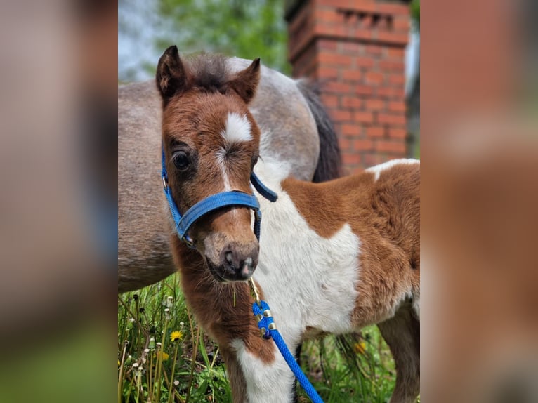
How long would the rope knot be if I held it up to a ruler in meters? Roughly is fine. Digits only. 0.05
